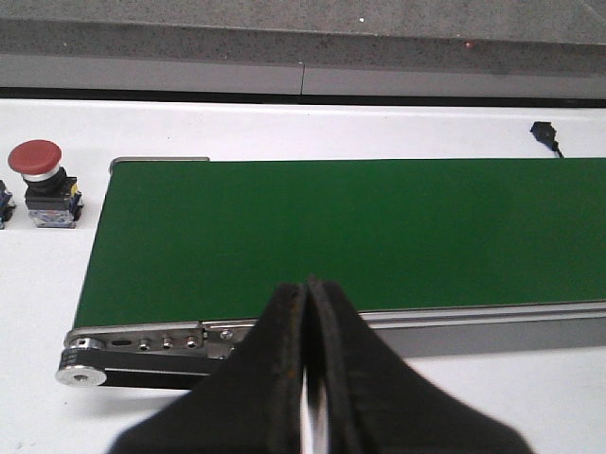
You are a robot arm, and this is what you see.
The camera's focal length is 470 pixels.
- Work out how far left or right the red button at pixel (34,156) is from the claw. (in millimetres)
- Roughly 210 mm left for the red button at pixel (34,156).
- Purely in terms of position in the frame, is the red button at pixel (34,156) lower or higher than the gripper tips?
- The red button at pixel (34,156) is higher in the frame.
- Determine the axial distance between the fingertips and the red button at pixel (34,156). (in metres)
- Close to 0.270 m.
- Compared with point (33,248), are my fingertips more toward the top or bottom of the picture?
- The fingertips are closer to the bottom edge than point (33,248).
